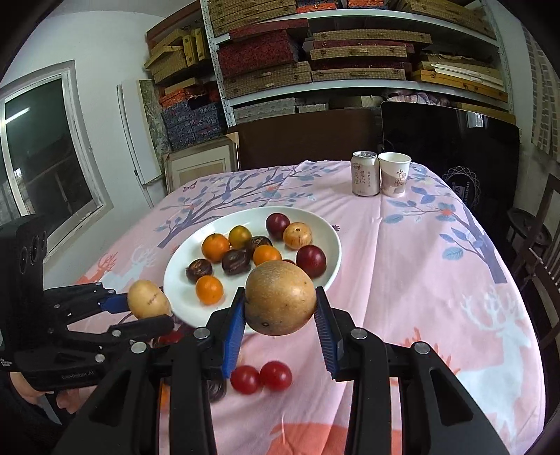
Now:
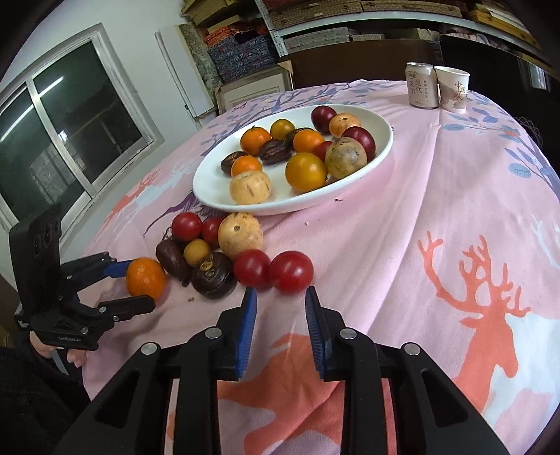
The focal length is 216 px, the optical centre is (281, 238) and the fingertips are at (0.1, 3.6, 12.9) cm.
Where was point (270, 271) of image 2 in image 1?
[261, 379]
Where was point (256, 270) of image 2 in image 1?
[249, 381]
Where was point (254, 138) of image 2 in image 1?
[215, 245]
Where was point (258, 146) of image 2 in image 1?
[219, 253]
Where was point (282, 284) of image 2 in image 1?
[272, 386]
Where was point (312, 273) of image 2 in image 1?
[291, 376]
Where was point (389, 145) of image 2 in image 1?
[339, 261]
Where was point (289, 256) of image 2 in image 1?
[272, 365]
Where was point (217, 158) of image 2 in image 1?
[181, 262]
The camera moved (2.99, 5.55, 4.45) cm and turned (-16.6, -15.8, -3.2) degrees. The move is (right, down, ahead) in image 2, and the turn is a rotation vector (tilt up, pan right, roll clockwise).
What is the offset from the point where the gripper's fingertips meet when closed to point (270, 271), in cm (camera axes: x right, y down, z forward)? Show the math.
In image 1: (261, 379)
Lens distortion: too large to triangulate
Depth by eye ≈ 14.4 cm
Right of the camera = (x − centre x) × depth ÷ focal length = (270 − 281) × 14.4 ÷ 216 = -0.7 cm
Down from the camera = (y − centre y) × depth ÷ focal length = (271 − 238) × 14.4 ÷ 216 = 2.2 cm
From the fingertips = (right, down, depth) − fingertips = (-0.7, 2.2, 14.4) − (0.1, 3.6, 12.9) = (-0.8, -1.4, 1.5) cm
Between the fingers? no
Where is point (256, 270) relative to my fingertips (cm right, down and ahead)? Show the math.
In image 1: (249, 381)
Lens distortion: too large to triangulate
Depth by eye ≈ 15.0 cm
Right of the camera = (x − centre x) × depth ÷ focal length = (256 − 281) × 15.0 ÷ 216 = -1.7 cm
Down from the camera = (y − centre y) × depth ÷ focal length = (270 − 238) × 15.0 ÷ 216 = 2.2 cm
From the fingertips = (right, down, depth) − fingertips = (-1.7, 2.2, 15.0) − (0.1, 3.6, 12.9) = (-1.8, -1.4, 2.1) cm
Between the fingers? no
